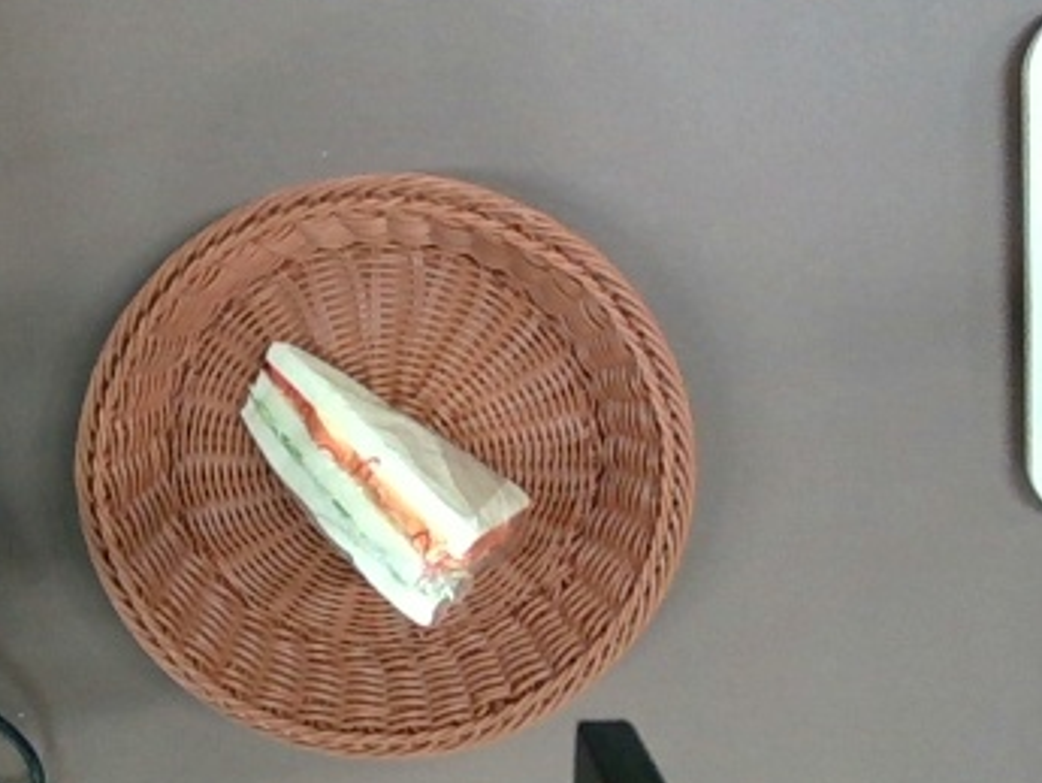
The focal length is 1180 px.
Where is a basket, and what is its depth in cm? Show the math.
Position in the image: (194, 588)
Endpoints: (73, 465), (696, 465)
Span in the image = 696 - 73 = 623 px
True span ≈ 29.2 cm
Distance = focal length × true span / span in the image = 1180 × 29.2 / 623 = 55.3 cm
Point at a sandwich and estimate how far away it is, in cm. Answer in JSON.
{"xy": [388, 482], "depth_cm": 50.7}
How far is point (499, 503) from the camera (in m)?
0.544
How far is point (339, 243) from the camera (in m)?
0.561
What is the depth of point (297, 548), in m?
0.608
